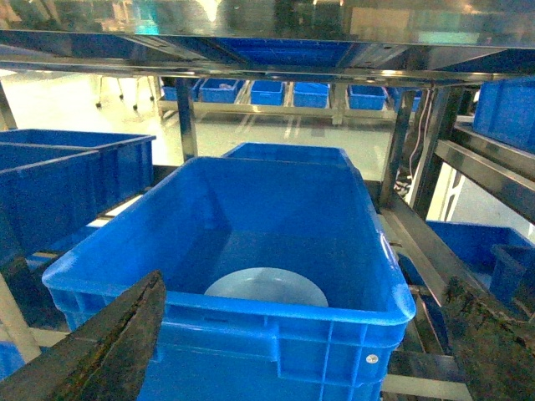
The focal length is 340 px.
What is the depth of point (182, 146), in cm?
108.5
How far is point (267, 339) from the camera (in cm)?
25.9
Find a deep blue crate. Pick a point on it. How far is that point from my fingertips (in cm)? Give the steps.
Where the fingertips would meet: pixel (302, 283), depth: about 10.1 cm
Deep blue crate: pixel (351, 321), depth: about 24.9 cm
Ahead = object depth - fingertip depth = 24.9 - 10.1 = 14.8 cm
Right of the fingertips: about 5.0 cm
Down from the fingertips: about 6.2 cm
Straight-line distance = sqrt(ahead^2 + right^2 + down^2) = sqrt(14.8^2 + 5.0^2 + 6.2^2) = 16.8 cm
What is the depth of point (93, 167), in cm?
80.2
